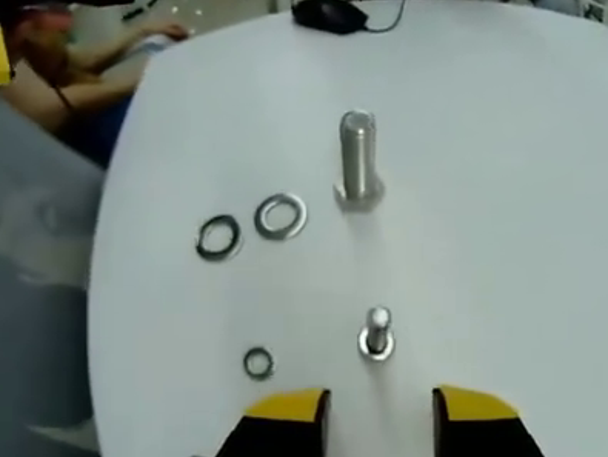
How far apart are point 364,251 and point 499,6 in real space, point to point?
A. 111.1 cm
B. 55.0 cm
B. 55.0 cm

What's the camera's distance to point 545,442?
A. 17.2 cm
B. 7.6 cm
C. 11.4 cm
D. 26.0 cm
C. 11.4 cm

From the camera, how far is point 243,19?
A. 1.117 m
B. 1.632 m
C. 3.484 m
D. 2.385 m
D. 2.385 m

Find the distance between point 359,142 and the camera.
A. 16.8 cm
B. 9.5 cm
A. 16.8 cm

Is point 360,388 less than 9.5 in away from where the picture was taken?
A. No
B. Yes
B. Yes

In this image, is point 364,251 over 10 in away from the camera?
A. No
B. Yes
A. No

